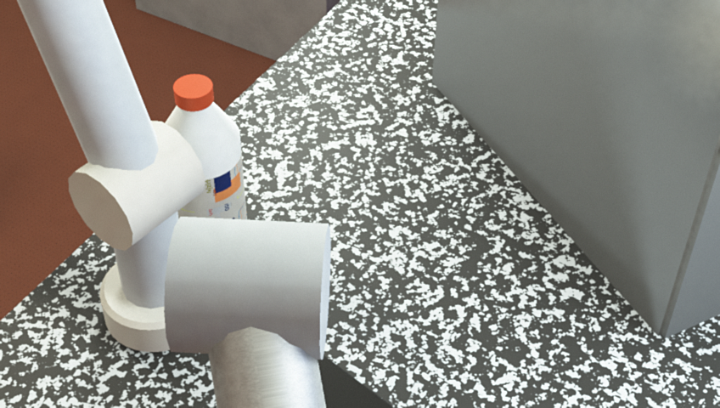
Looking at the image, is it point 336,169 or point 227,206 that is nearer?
point 227,206

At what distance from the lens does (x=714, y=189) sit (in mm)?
792

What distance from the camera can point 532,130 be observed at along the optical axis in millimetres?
986

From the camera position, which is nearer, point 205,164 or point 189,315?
point 189,315

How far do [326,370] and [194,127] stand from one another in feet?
0.701

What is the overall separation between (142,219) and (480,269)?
31.0cm

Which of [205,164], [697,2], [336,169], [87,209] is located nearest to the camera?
[697,2]

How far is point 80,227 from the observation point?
218.9cm

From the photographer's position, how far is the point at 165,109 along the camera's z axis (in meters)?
2.452

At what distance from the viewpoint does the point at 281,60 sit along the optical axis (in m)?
1.165

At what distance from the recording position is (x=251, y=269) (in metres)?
0.439

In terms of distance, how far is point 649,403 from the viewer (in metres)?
0.858

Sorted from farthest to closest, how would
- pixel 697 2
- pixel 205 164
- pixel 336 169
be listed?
pixel 336 169
pixel 205 164
pixel 697 2

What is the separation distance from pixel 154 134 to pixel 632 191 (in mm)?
369

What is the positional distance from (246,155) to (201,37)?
5.392 feet

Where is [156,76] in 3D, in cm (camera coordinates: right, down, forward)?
(-45.9, -28.7, 253.4)

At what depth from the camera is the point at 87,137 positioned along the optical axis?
77.3 cm

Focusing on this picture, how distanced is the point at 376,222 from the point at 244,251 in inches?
21.91

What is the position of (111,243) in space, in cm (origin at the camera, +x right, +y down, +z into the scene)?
(-18.0, 2.9, 81.5)

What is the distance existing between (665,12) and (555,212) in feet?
0.877

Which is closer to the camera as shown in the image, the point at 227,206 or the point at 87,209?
the point at 87,209

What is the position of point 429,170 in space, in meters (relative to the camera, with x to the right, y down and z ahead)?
(0.064, -0.031, 1.046)

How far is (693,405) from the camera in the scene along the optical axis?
2.811 ft
